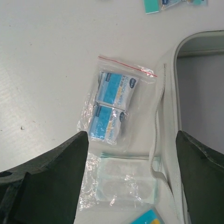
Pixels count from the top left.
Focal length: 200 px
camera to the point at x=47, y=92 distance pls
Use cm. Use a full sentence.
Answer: In this image, the depth of the point at x=47, y=92 is roughly 29.5 cm.
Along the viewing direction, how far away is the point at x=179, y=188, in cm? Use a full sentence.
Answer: Seen from the camera, the point at x=179, y=188 lies at a depth of 21.4 cm.
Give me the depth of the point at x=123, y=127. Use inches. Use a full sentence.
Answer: Seen from the camera, the point at x=123, y=127 lies at a depth of 11.4 in.
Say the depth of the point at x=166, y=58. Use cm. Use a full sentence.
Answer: The point at x=166, y=58 has a depth from the camera of 24.2 cm.
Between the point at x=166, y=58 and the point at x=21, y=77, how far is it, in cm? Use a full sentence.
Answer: The point at x=21, y=77 and the point at x=166, y=58 are 20.0 cm apart.
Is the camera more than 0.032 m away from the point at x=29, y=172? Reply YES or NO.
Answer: YES
